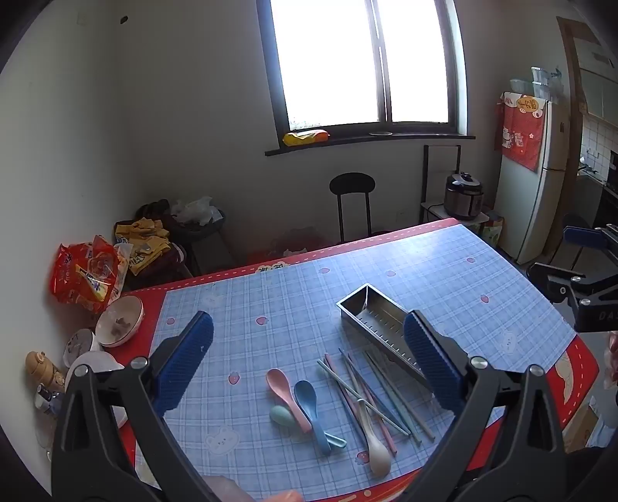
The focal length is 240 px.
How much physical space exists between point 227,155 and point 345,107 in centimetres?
77.9

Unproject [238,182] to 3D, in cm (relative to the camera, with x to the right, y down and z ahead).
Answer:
(-39.8, -36.0, 125.6)

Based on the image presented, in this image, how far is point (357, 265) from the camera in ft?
2.202

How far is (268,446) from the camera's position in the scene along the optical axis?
29.6 centimetres

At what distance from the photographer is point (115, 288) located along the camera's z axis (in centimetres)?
61.8

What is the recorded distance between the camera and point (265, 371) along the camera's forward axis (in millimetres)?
430

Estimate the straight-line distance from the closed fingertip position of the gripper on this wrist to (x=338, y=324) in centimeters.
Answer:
40.9

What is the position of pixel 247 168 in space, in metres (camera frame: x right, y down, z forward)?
(-0.340, -0.430, 1.236)

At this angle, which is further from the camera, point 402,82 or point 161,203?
point 402,82

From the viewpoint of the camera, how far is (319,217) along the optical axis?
1.480 meters

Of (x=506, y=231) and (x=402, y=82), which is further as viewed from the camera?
(x=506, y=231)

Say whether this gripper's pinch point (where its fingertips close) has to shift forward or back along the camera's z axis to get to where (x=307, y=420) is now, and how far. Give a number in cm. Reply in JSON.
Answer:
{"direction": "forward", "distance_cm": 20.4}

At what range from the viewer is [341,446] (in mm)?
287

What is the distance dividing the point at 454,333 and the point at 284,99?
4.404ft

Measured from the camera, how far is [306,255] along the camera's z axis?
74.0 cm

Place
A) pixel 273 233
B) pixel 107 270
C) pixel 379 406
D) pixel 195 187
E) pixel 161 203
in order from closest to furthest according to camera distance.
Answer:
pixel 379 406 → pixel 107 270 → pixel 161 203 → pixel 195 187 → pixel 273 233

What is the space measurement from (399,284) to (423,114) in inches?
59.07

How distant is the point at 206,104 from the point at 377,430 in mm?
1424

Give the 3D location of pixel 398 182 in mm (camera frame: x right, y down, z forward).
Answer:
(595, -440, 1499)

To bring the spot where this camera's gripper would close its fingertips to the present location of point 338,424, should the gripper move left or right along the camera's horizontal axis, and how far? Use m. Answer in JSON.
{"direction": "right", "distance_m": 0.048}

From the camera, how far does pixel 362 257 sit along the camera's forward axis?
69.5 cm

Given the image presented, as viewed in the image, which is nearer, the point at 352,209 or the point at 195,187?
the point at 195,187

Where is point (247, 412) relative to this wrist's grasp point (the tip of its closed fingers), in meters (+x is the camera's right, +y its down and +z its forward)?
(-0.114, 0.269, 0.222)

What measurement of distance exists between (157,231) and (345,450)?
1.047 metres

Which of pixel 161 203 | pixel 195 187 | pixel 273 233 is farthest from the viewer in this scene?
pixel 273 233

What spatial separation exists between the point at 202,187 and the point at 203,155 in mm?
182

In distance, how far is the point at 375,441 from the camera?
11.21 inches
